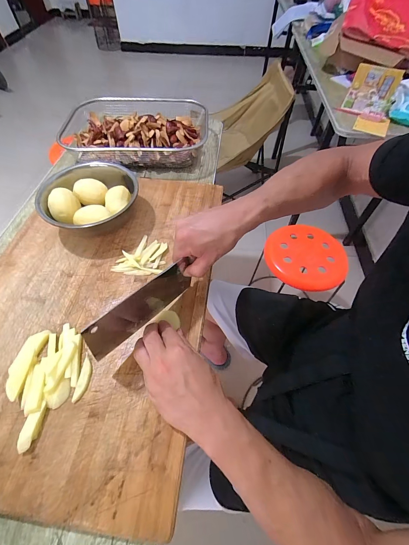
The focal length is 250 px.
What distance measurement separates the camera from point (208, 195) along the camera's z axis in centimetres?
57.1

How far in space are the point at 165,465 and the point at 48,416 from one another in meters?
0.165

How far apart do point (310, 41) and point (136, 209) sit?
4.622 ft

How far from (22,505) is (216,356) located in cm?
79.2

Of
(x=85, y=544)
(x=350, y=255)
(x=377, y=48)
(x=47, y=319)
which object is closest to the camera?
(x=85, y=544)

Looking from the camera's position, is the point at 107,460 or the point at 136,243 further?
the point at 136,243

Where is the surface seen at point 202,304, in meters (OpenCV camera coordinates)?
(-0.003, 0.053, 0.421)

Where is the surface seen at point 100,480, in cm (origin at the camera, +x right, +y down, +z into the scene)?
(-12.0, 24.2, 29.3)

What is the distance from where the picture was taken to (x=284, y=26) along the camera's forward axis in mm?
1565

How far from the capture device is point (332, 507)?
0.268 m

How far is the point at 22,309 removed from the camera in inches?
16.22

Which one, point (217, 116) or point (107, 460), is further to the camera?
point (217, 116)

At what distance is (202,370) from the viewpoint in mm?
310

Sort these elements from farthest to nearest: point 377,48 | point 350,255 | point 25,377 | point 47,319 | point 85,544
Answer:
point 350,255
point 377,48
point 47,319
point 25,377
point 85,544

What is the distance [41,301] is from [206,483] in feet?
1.608

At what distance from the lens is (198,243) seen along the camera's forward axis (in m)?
0.340

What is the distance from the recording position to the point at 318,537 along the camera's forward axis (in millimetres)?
243

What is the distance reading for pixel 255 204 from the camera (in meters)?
0.354

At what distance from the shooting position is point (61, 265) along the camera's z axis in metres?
0.460

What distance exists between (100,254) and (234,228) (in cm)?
27.2

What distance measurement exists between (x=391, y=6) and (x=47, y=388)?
1702 mm

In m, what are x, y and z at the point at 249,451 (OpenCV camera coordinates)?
(0.050, 0.199, 0.279)

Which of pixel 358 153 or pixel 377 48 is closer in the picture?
pixel 358 153
